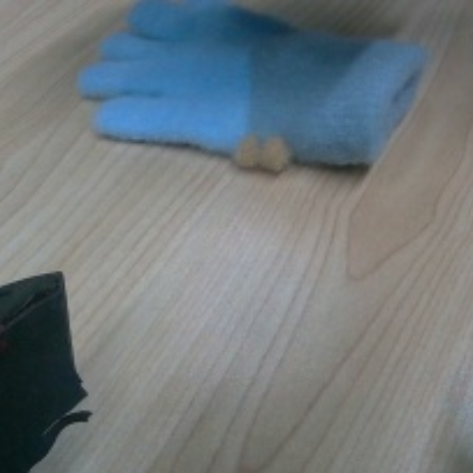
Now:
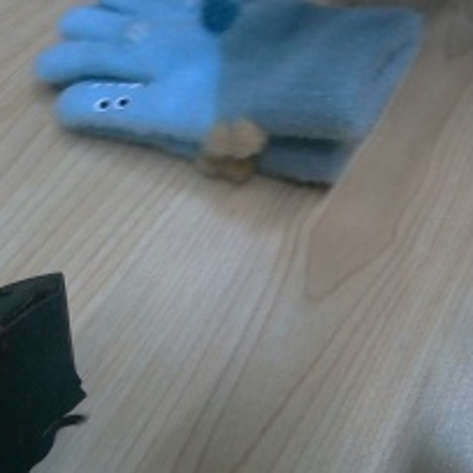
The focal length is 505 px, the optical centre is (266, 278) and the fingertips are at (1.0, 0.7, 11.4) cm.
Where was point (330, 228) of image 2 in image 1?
[369, 209]
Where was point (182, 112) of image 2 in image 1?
[214, 124]
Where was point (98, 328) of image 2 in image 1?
[142, 312]
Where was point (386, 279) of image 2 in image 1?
[428, 256]
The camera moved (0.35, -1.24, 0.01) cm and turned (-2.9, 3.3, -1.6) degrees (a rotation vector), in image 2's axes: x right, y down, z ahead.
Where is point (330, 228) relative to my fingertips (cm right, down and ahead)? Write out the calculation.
In image 1: (369, 209)
Lens distortion: small
With the camera's turn undone = (369, 209) rotated by (2.9, -3.3, 1.6) degrees = (342, 186)
Disparity in y = 186 - 228 = -42 px
Pixels from centre = 186 - 278 = -92 px
Depth = (focal length · move down - pixels from centre · move ahead) / disparity = (505 · (-1.24) - (-92) · 0.01) / (-42) = (-626.2 - (-0.92)) / (-42) = -625.28 / (-42) = 14.9 cm
Right of the camera = (x - centre x) · depth / focal length = (330 - 266) · 14.9 / 505 = 1.9 cm
Down from the camera = (y - centre y) · depth / focal length = (228 - 278) · 14.9 / 505 = -1.5 cm
Offset = (right, down, depth) - fingertips = (1.9, -1.5, 14.9) - (1.0, 0.7, 11.4) = (0.9, -2.2, 3.5) cm
Between the fingers? no
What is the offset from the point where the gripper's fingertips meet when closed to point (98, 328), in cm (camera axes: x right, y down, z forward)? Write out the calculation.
In image 1: (142, 312)
Lens distortion: small
With the camera's turn undone = (142, 312) rotated by (2.9, -3.3, 1.6) degrees = (110, 283)
Disparity in y = 283 - 328 = -45 px
Pixels from centre = 283 - 278 = 5 px
Depth = (focal length · move down - pixels from centre · move ahead) / disparity = (505 · (-1.24) - 5 · 0.01) / (-45) = (-626.2 - 0.05) / (-45) = -626.25 / (-45) = 13.9 cm
Right of the camera = (x - centre x) · depth / focal length = (98 - 266) · 13.9 / 505 = -4.6 cm
Down from the camera = (y - centre y) · depth / focal length = (328 - 278) · 13.9 / 505 = 1.4 cm
Offset = (right, down, depth) - fingertips = (-4.6, 1.4, 13.9) - (1.0, 0.7, 11.4) = (-5.6, 0.7, 2.5) cm
Between the fingers? no
